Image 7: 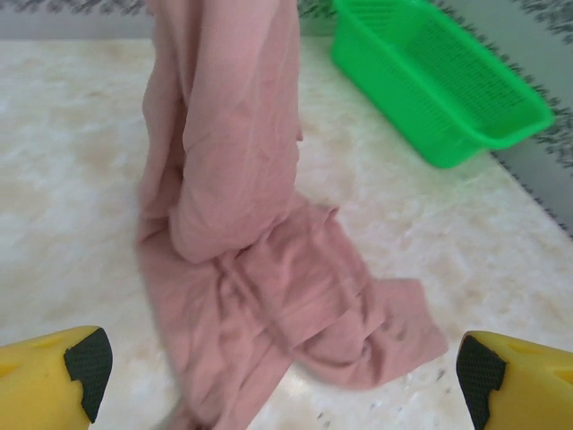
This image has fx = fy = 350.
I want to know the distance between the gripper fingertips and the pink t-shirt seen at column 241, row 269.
Approximately 9.7 inches.

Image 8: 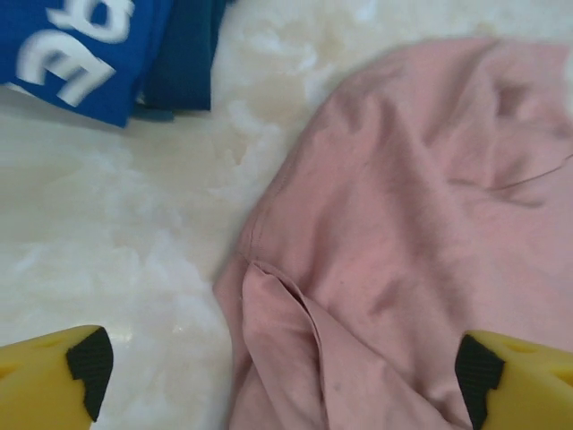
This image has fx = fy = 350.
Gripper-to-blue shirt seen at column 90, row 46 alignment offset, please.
Move 3.3 inches to the left and 2.9 inches up to align with the blue shirt seen at column 90, row 46.

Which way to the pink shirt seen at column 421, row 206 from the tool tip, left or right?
Pretty sure it's right.

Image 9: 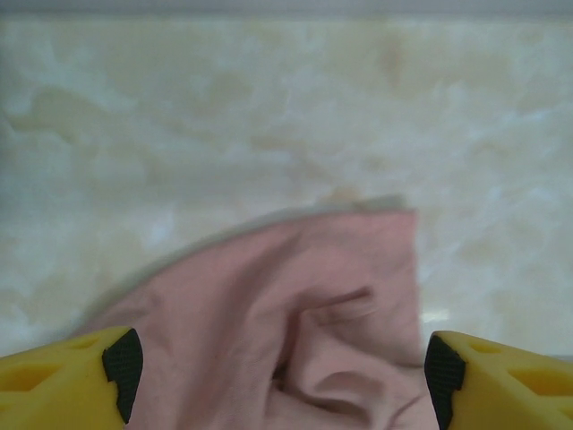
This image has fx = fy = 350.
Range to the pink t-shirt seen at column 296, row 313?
Depth: 6.8 inches.

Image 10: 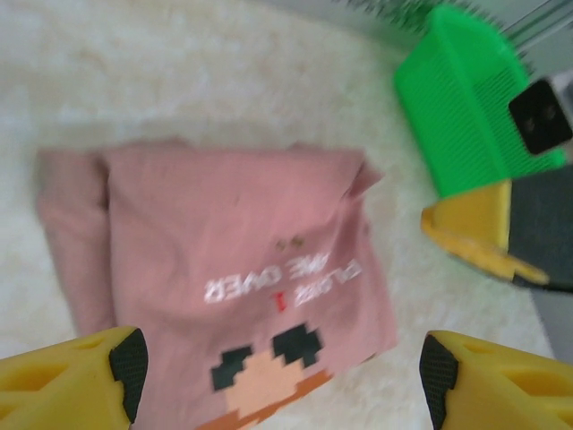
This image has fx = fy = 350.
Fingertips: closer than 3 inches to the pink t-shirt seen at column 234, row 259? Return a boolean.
false

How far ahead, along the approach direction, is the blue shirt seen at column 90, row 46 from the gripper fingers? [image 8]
I'd say 3.9 inches.

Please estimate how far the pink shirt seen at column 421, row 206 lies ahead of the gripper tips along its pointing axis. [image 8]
Around 4.4 inches to go.

